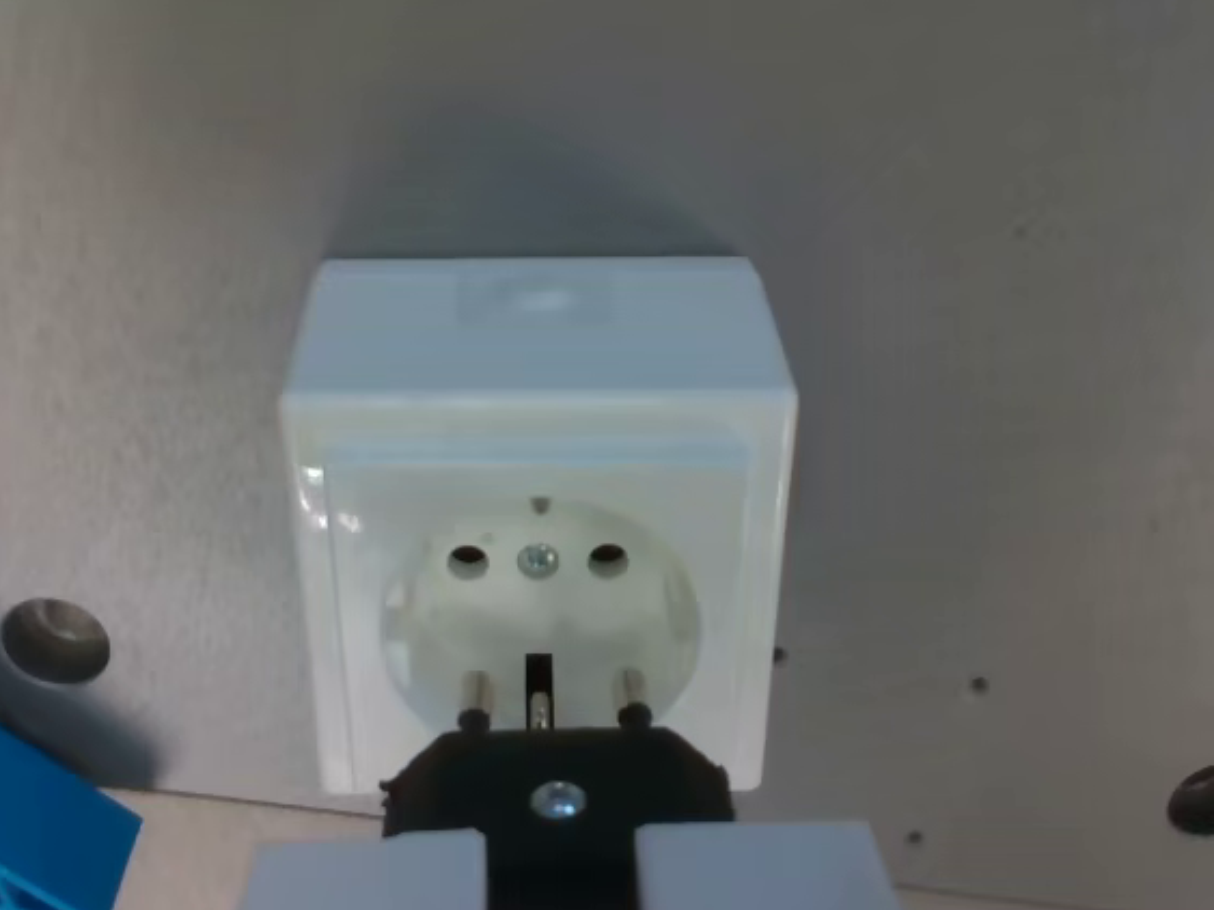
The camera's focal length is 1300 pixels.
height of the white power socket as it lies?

5.1 cm

